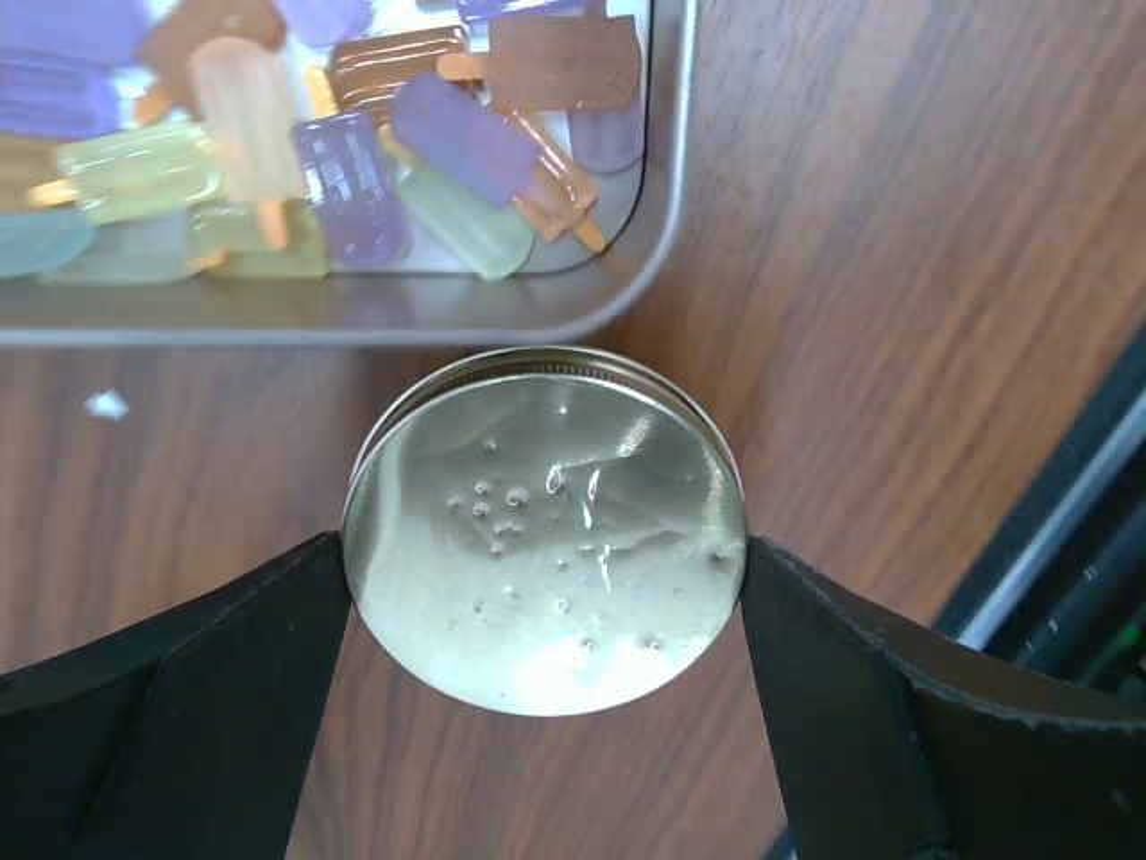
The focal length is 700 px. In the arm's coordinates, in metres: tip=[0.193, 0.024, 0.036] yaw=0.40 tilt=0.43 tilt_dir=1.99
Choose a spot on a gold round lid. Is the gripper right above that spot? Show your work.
Gold round lid: at (547, 533)
Where the gripper would land: (546, 551)
Gap right in the image ≈ 0.001 m
Gap up in the image ≈ 0.015 m
Image right, in the arm's axes = (cos(yaw), sin(yaw)) = (cos(0.40), sin(0.40)) = (0.921, 0.389)
Image up, in the arm's axes = (-sin(yaw), cos(yaw)) = (-0.389, 0.921)
Move = gap right × image right + gap up × image up = 0.001 × (0.921, 0.389) + 0.015 × (-0.389, 0.921) = (-0.005, 0.014) m
Target = tip + move = (0.193, 0.024) + (-0.005, 0.014) = (0.188, 0.038) m
Length of the move = √((-0.005)² + 0.014²) = 0.015 m
Lined up (within 0.02 m)? 0.015 < 0.02, so yes
